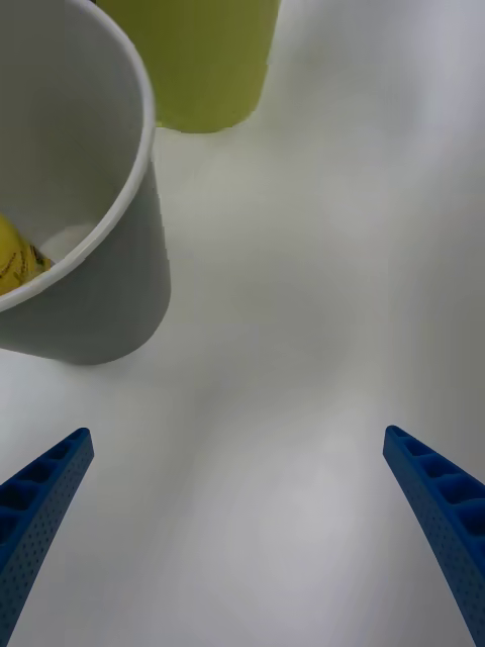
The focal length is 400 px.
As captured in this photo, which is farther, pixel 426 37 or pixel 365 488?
pixel 426 37

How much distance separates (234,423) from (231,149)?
0.31m

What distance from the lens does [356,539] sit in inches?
13.82

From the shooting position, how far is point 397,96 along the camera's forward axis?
1.603ft

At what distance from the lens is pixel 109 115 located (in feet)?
0.88

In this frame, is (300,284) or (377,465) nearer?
(377,465)

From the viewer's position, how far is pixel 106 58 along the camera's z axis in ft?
0.72

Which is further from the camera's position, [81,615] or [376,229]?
[376,229]

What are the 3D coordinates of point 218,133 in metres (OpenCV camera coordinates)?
(-0.026, -0.227, 0.469)

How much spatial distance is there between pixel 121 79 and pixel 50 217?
0.23 m

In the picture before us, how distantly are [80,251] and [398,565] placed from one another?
36.5cm

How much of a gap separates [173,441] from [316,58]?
49.6 cm

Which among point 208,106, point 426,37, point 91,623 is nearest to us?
point 91,623

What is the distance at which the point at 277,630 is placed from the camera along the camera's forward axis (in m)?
0.33

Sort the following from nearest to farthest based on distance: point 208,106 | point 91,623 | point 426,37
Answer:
point 91,623, point 208,106, point 426,37

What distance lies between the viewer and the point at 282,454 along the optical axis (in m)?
0.37

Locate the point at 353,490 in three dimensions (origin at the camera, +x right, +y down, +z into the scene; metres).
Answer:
(0.103, 0.151, 0.362)

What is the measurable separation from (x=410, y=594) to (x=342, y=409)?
16.5 cm

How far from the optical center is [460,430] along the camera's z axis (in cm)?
38.0

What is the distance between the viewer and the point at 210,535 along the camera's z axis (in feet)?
1.15

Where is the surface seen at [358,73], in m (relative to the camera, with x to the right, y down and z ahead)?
(0.148, -0.319, 0.498)

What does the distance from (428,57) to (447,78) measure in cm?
3.9

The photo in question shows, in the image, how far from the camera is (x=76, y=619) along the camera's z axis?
33.1 centimetres
